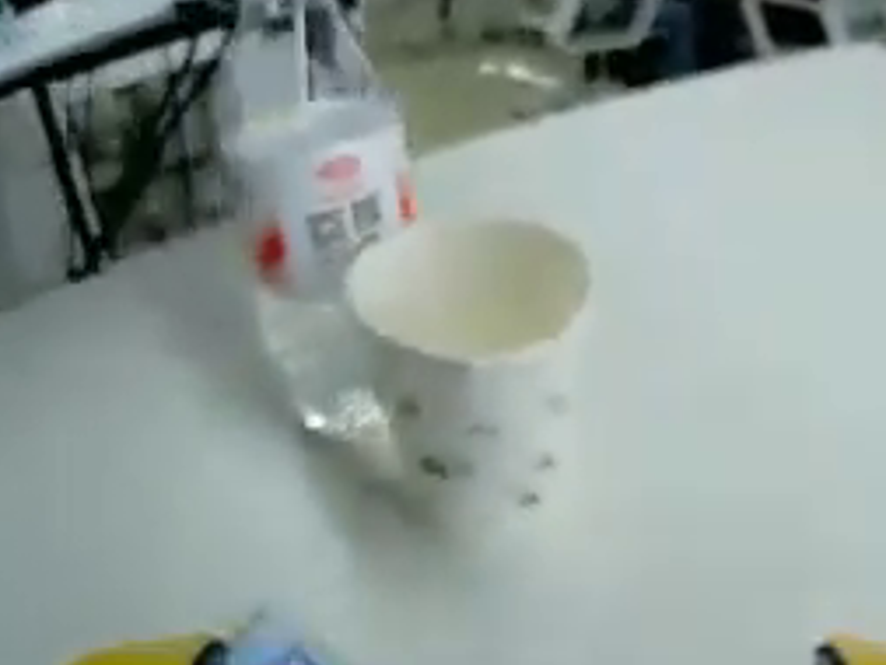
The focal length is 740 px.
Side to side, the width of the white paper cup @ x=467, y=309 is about 53mm.
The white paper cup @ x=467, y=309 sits 203mm from the camera.
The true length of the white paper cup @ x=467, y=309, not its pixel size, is 90mm.
